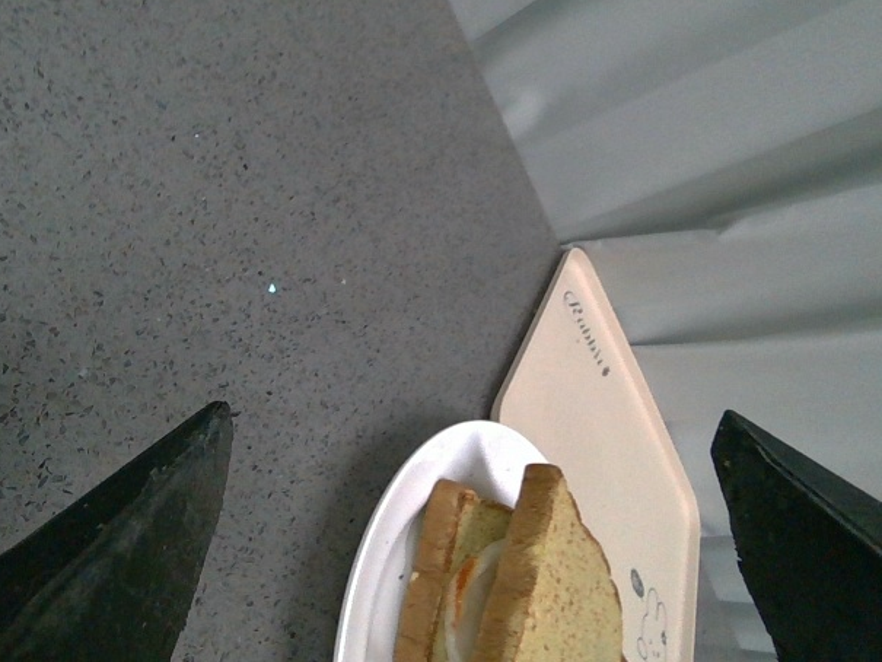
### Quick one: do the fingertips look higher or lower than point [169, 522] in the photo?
higher

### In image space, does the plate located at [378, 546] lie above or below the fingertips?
below

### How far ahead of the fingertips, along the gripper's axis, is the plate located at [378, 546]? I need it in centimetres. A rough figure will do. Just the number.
9

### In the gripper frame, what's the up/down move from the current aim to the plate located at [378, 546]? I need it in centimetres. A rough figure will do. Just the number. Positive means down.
+13

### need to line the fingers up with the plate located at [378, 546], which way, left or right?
left

